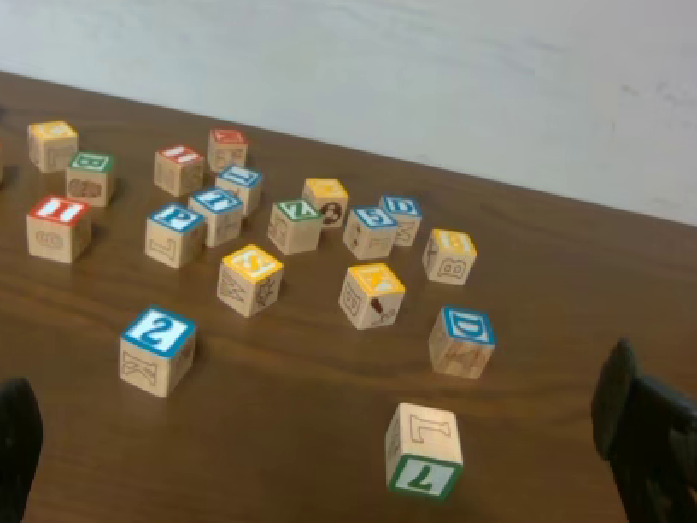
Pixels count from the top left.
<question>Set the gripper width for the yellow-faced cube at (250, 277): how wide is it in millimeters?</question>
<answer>roughly 43 mm</answer>
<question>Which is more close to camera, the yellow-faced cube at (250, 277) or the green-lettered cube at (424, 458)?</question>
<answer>The green-lettered cube, it seems.</answer>
